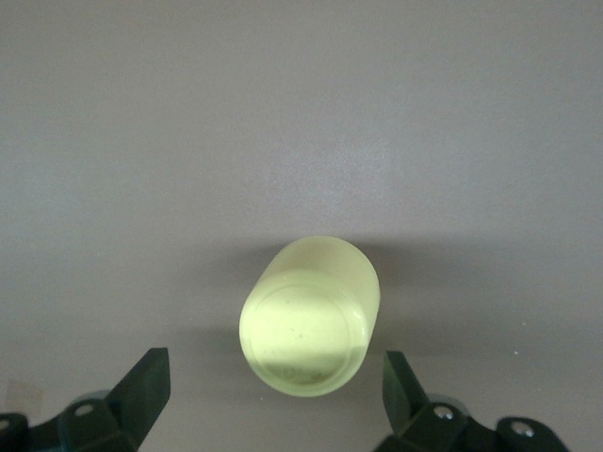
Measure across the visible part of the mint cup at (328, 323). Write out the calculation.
Real span: about 5.4 cm
Opposite edges: (255, 287), (368, 344)
Span in pixels = sqrt((368 - 255)^2 + (344 - 287)^2) = 127 px
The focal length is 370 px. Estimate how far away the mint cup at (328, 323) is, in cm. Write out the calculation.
Depth = focal length * real span / span in pixels = 370 * 5.4 / 127 = 15.7 cm
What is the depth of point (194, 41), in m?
0.24
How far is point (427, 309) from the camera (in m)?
0.23
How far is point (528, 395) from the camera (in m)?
0.22
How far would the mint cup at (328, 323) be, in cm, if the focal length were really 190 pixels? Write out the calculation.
Depth = focal length * real span / span in pixels = 190 * 5.4 / 127 = 8.1 cm
